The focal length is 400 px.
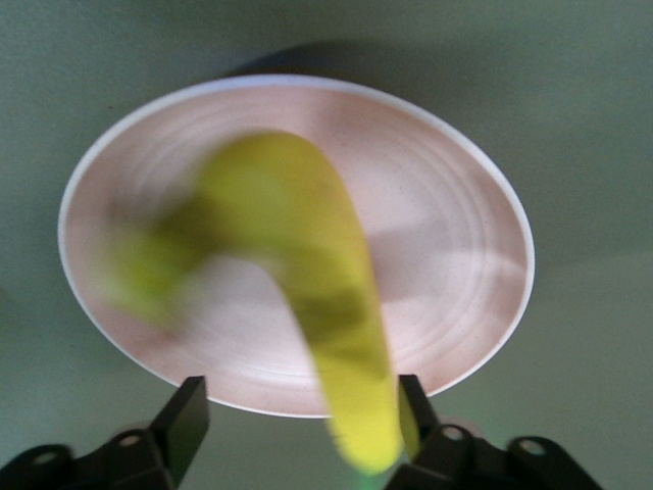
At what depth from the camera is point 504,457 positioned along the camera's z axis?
10.6 centimetres

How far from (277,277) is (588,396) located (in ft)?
0.681

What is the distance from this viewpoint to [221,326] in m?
0.197

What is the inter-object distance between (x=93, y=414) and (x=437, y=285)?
0.267 m

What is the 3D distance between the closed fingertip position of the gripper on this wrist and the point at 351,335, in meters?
0.033

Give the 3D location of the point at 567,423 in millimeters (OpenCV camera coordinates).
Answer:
(158, 117, 259)

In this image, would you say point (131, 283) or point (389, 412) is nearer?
point (131, 283)

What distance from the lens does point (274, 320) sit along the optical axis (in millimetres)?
193

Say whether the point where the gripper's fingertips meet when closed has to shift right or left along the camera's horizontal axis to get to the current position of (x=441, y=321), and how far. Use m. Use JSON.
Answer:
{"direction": "right", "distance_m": 0.063}

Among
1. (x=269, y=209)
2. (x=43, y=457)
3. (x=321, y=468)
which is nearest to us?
(x=43, y=457)

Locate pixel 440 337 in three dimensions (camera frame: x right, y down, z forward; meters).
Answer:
(0.053, 0.044, 0.189)

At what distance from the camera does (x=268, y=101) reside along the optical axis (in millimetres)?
123

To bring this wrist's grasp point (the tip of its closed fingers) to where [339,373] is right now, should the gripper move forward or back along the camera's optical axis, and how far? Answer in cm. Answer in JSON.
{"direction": "forward", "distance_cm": 2.9}

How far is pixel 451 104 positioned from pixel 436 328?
0.336ft

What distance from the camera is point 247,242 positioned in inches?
6.41

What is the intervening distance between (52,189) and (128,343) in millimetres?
80

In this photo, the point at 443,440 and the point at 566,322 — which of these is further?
the point at 566,322

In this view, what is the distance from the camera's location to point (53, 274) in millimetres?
194

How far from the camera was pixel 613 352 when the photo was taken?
0.694ft

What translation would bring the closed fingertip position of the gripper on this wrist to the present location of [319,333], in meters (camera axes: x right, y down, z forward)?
(0.007, -0.020, 0.018)

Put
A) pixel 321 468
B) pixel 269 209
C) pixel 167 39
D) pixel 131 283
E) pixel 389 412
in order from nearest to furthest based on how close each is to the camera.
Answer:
pixel 167 39, pixel 269 209, pixel 131 283, pixel 389 412, pixel 321 468

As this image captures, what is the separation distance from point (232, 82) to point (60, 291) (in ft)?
0.524

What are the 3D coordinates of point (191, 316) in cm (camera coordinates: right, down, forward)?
(-6.8, 3.5, 19.5)

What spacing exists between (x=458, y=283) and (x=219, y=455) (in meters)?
0.256

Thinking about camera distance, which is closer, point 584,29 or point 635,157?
point 584,29

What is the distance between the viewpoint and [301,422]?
274 mm

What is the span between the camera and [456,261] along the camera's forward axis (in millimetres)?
159
